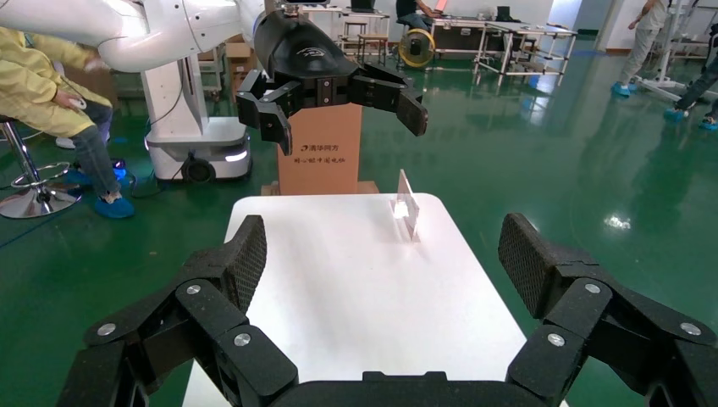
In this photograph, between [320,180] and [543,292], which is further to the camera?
[320,180]

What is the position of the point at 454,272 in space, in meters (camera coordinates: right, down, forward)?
(0.188, 0.132, 0.750)

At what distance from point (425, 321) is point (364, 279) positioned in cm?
14.8

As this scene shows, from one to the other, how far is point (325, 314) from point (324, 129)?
1.008m

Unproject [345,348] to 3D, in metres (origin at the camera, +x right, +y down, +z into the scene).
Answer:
(-0.026, 0.231, 0.606)

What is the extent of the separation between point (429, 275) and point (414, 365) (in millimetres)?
204

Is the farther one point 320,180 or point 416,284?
point 320,180

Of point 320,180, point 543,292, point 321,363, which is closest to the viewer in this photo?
point 543,292

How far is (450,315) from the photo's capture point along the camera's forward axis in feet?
2.162

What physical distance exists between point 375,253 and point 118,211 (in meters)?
1.805

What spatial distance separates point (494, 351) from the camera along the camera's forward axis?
60.1 cm

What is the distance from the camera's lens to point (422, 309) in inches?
26.37

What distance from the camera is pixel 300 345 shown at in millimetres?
611

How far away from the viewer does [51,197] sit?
2044mm

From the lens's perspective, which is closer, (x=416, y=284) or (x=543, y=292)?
(x=543, y=292)

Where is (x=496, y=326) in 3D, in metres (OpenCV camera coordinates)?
(0.236, 0.207, 0.643)

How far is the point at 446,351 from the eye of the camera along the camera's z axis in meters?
0.602

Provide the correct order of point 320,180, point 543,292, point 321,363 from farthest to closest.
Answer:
1. point 320,180
2. point 321,363
3. point 543,292

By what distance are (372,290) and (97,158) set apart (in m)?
1.791

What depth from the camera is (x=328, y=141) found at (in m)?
1.556

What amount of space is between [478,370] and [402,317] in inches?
5.90

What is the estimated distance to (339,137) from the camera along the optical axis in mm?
1555

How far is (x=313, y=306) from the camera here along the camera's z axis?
680mm
